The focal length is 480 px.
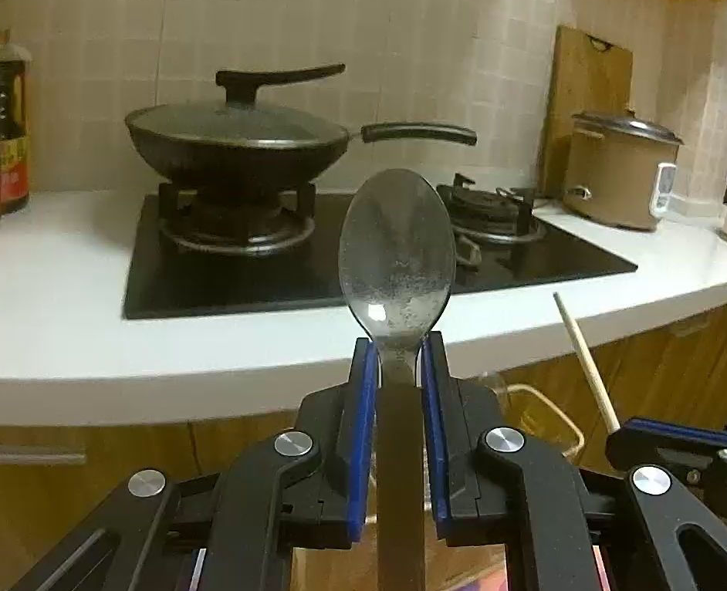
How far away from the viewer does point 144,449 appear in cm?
39.2

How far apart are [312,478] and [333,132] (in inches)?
21.87

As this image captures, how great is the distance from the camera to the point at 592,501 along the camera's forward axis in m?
0.068

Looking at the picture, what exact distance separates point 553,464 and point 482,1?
1090mm

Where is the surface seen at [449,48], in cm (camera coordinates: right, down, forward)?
(18.3, -53.5, 91.7)

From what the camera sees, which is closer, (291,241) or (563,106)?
(291,241)

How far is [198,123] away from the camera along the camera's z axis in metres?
0.499

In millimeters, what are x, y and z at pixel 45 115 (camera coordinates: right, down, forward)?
(-595, -305, 683)

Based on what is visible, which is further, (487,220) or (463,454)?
(487,220)

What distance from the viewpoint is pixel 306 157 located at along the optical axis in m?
0.537

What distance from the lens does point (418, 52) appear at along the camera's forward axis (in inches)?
35.36

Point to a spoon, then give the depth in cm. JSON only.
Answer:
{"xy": [399, 250], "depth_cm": 13.0}

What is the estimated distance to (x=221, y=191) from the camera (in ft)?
1.833

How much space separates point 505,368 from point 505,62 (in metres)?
0.808

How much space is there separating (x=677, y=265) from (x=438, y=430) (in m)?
0.856

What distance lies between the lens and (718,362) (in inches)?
33.92

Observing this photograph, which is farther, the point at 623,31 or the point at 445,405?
the point at 623,31

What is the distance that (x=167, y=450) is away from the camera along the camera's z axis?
0.403 metres
